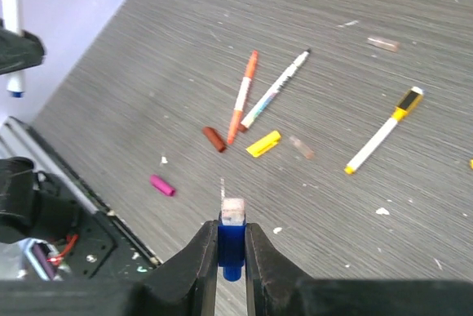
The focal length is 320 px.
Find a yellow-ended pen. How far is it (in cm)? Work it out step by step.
Position in the image: (413, 96)
Opposite edges: (347, 173), (419, 89)
Apparent size = sqrt((419 - 347)^2 + (173 - 89)^2) = 111 px
True size ≈ 11.3 cm
Distance from the camera = focal length * true size / apparent size = 320 * 11.3 / 111 = 32.6 cm
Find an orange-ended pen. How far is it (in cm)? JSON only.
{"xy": [249, 76], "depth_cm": 41.9}
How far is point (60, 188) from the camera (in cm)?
49.0
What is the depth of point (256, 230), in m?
0.129
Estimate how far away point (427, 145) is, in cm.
31.4
